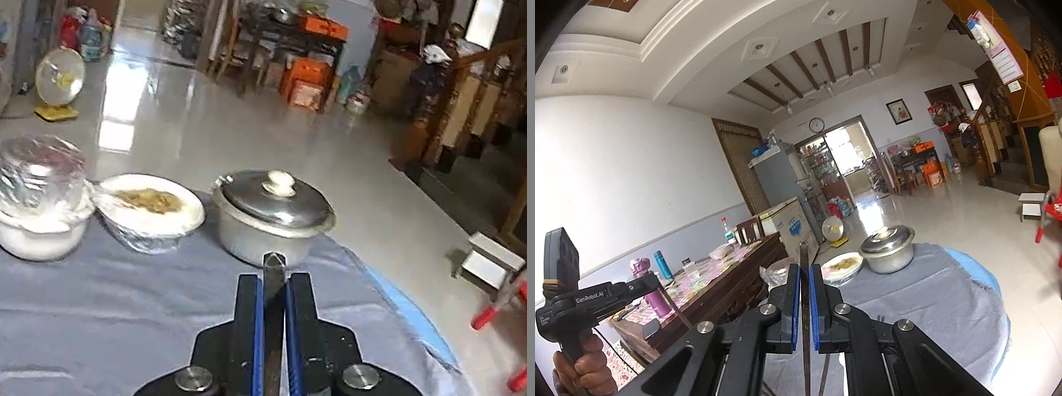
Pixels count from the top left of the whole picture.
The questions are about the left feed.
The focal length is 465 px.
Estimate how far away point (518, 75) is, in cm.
336.1
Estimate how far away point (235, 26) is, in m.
4.629
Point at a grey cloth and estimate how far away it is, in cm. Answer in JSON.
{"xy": [26, 353], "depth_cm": 46.7}
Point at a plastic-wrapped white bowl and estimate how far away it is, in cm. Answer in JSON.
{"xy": [34, 209], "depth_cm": 57.8}
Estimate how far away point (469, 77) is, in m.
3.237
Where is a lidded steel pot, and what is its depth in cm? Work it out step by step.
Location: (273, 217)
Edges: (217, 219), (335, 219)
Size in the image = 335 - 217 = 118 px
Real size ≈ 20.3 cm
Depth = focal length * real size / size in the image = 465 * 20.3 / 118 = 80.0 cm
